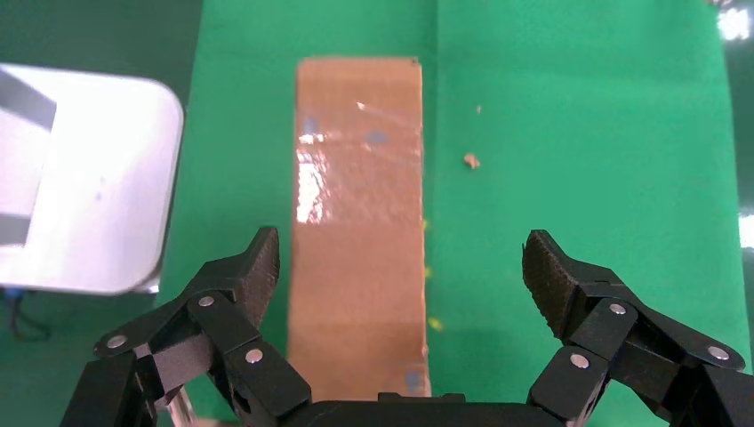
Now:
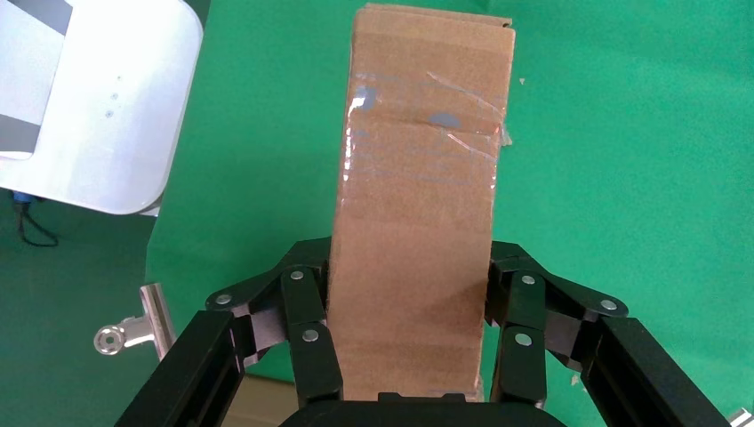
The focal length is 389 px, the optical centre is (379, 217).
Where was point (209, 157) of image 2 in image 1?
[201, 219]
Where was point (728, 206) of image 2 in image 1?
[684, 194]
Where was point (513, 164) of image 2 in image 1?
[484, 184]
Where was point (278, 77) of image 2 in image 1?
[258, 138]
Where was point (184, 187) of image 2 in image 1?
[180, 251]
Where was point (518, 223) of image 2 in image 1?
[499, 238]
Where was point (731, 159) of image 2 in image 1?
[675, 152]
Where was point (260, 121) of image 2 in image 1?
[246, 180]
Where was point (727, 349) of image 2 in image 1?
[716, 326]
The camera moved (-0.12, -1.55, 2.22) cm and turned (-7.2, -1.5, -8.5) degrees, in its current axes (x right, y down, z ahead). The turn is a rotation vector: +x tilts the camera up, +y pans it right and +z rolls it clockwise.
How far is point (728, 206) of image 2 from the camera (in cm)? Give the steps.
Same point in image 1: (684, 194)
Lens distortion: small
Without the rotation = (684, 194) rotated by (7.2, 1.5, 8.5) degrees = (707, 191)
Disparity in x = 707 - 728 = -21 px
Pixels from centre = 707 - 379 = 328 px
Depth = (focal length * move right - pixels from centre * move ahead) / disparity = (389 * (-0.12) - 328 * 2.22) / (-21) = (-46.68 - 728.16) / (-21) = -774.84 / (-21) = 36.9 cm
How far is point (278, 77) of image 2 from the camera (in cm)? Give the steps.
Same point in image 1: (258, 138)
Lens distortion: small
Without the rotation = (258, 138) rotated by (7.2, 1.5, 8.5) degrees = (282, 69)
Disparity in y = 69 - 77 = -8 px, too small to triangulate
Depth by eye ~ 39.1 cm
